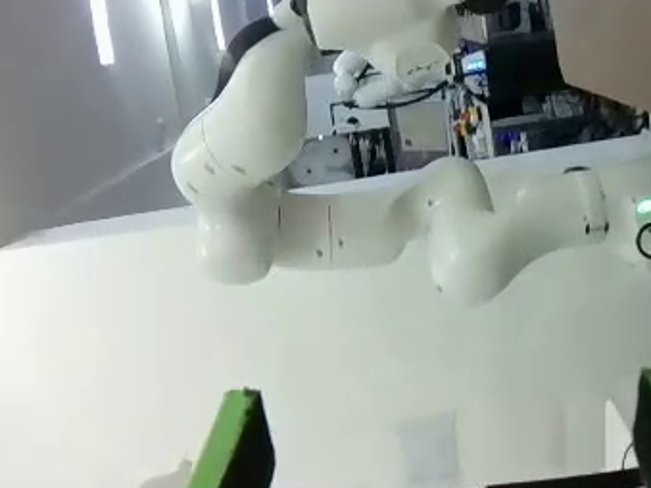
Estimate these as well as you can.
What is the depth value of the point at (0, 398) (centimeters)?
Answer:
around 255.2 centimeters
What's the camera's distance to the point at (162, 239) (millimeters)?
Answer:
around 2216 millimeters
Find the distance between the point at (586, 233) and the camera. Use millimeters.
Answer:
around 968 millimeters
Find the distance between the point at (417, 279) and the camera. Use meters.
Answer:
around 2.136 meters
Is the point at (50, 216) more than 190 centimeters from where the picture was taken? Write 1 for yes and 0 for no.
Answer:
1
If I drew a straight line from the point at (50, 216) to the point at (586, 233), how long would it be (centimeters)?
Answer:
around 255.4 centimeters
